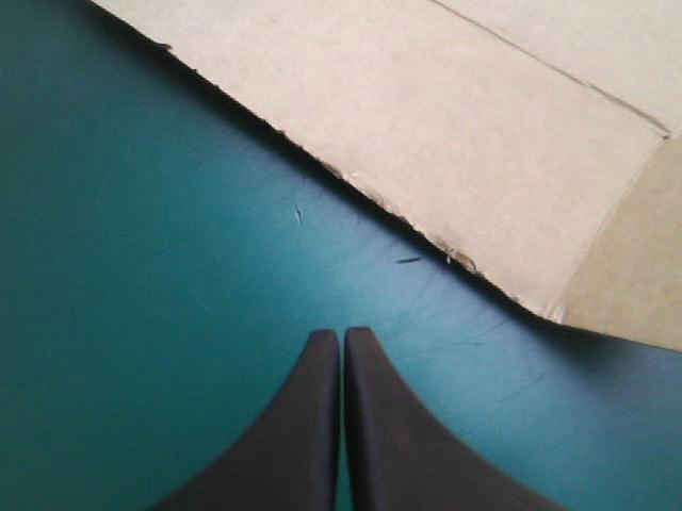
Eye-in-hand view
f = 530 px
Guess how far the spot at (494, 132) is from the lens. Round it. 23 centimeters
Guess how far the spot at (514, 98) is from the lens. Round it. 23 centimeters
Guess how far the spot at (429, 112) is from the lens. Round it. 23 centimeters
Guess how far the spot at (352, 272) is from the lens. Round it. 22 centimeters
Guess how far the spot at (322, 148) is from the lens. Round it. 22 centimeters
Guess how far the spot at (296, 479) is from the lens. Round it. 6 centimeters
